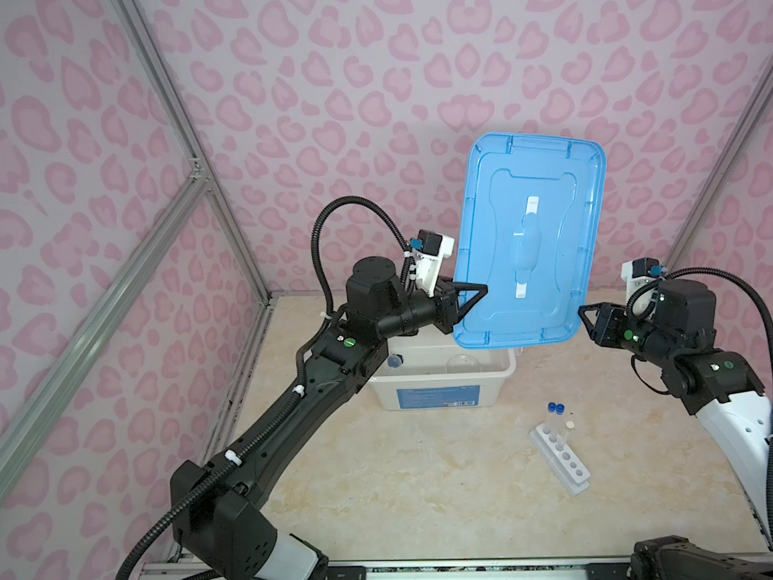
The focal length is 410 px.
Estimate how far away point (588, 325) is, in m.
0.699
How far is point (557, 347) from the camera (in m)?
1.105
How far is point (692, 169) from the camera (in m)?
0.980
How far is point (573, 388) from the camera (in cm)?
102.1
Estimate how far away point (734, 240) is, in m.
0.966
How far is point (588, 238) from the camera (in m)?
0.701
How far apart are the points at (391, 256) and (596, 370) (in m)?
0.633
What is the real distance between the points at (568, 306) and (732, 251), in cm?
53.6
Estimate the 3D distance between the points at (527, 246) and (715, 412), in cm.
35.1
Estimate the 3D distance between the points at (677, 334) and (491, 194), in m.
0.322
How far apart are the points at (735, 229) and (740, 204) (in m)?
0.055
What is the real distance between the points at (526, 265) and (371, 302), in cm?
28.3
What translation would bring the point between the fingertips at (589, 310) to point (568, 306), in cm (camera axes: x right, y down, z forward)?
-4.0, -0.8, -0.8
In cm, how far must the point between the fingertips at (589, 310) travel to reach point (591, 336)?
8.4
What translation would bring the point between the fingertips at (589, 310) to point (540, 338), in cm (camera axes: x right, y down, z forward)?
-9.1, 5.1, -0.8
